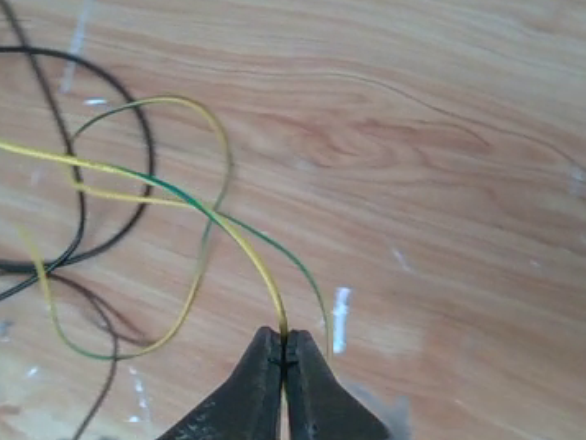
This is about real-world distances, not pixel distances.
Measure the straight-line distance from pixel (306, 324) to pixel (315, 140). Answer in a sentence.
The segment joining pixel (306, 324) and pixel (315, 140) has a length of 77 millimeters.

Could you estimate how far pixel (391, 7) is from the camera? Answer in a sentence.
The distance from the camera to pixel (391, 7) comes out to 278 millimeters.

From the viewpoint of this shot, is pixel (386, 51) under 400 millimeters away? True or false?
true

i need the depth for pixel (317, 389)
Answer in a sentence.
Measured from the camera, pixel (317, 389) is 103 millimeters away.

